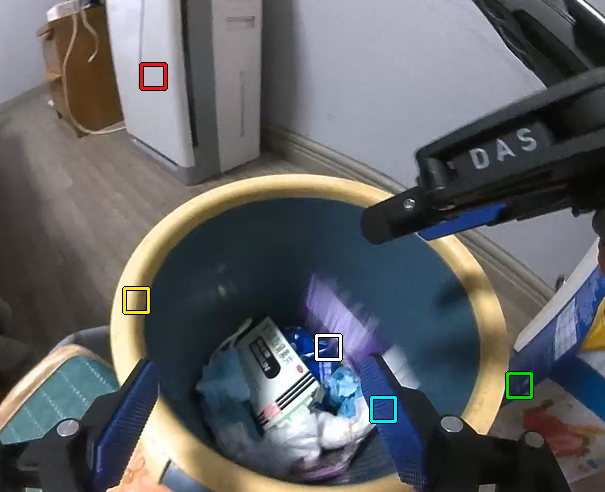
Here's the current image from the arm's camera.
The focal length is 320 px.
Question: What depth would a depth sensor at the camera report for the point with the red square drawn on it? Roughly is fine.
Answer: Roughly 587 mm

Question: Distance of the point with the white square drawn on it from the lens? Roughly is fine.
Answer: Roughly 366 mm

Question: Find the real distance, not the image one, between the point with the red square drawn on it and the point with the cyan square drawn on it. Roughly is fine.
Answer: Roughly 748 mm

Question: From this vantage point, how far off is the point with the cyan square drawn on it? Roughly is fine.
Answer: Roughly 92 mm

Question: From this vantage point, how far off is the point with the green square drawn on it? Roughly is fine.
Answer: Roughly 324 mm

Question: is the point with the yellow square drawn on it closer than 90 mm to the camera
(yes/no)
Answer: No

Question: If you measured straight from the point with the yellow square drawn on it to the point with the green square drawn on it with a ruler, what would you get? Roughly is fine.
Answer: Roughly 449 mm

